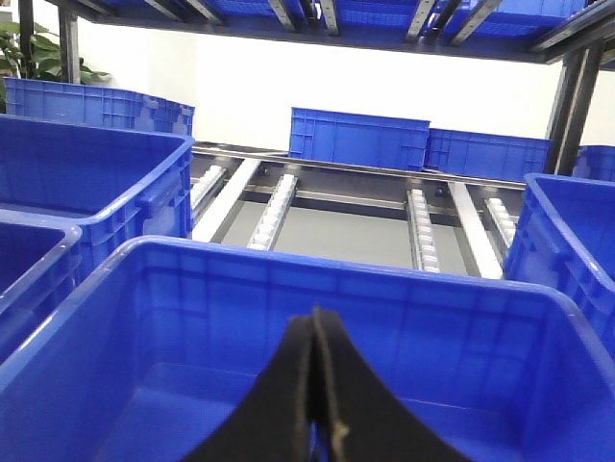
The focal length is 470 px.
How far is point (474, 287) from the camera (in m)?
0.451
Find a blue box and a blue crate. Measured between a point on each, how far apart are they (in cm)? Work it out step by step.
Blue box: pixel (118, 183), depth ~ 82.5 cm
Blue crate: pixel (323, 135), depth ~ 149.4 cm
Difference in the image plane ~ 43.3 cm
Depth difference = 149.4 - 82.5 = 66.9 cm
Straight-line distance = sqrt(difference in the image plane**2 + depth difference**2) = sqrt(43.3**2 + 66.9**2) = 79.7 cm
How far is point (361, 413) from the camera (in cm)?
7.3
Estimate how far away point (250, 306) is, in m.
0.494
